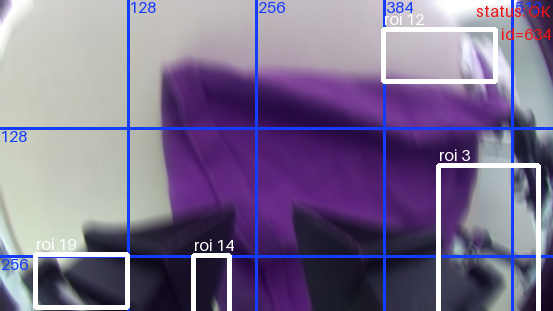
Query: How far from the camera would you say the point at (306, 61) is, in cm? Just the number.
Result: 16.3
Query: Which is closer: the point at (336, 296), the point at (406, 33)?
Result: point at (336, 296)
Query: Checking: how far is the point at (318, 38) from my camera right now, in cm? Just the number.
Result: 16.3
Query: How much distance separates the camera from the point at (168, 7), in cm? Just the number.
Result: 12.4
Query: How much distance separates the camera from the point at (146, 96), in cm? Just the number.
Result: 13.3
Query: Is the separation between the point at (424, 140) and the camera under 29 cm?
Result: Yes
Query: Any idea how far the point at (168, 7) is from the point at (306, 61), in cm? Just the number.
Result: 13.9
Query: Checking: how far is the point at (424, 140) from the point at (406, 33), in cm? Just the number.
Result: 18.1
